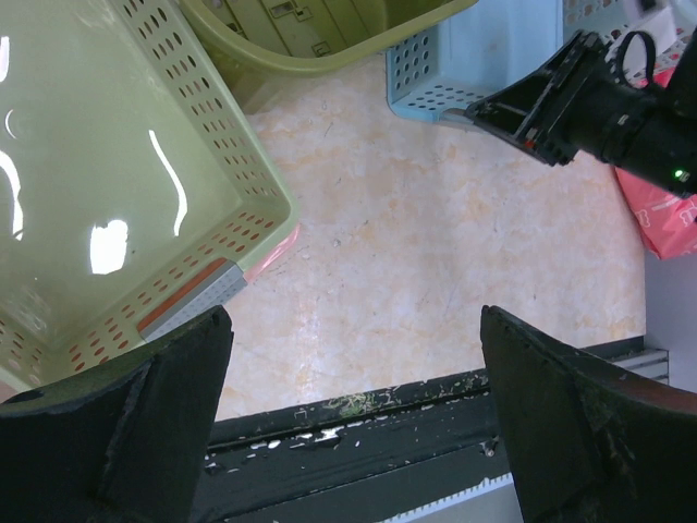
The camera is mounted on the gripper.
The z-distance from the camera to the spot at 432,227 is 513 mm.
Between the spot at 104,199 and the spot at 357,400, the one that lies farther from the camera is the spot at 357,400.
The spot at 277,477 appears at a camera distance of 418 mm.
The z-distance from the camera to the spot at 547,96 is 353 mm.
In the real scene, the spot at 540,366 and the spot at 536,348 are separated by 5 mm, point to point.
In this image, the depth of the spot at 536,348 is roughly 103 mm.
The spot at 540,366 is at a depth of 100 mm.
